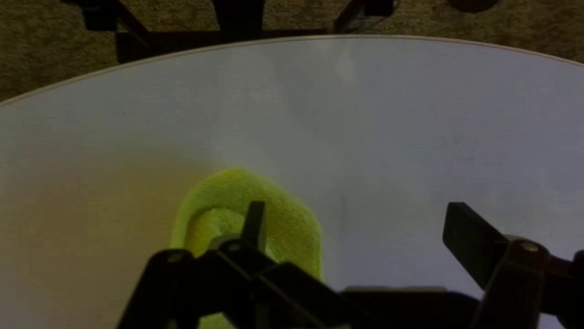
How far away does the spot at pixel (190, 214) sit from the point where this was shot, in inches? ~8.6 inches
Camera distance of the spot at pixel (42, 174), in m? ~0.212 metres
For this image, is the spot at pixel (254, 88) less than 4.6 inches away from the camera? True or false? false
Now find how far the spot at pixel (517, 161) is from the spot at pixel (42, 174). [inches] ~12.9 inches
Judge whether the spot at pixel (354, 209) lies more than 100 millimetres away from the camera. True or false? true
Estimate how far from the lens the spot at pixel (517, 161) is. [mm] ~249 millimetres
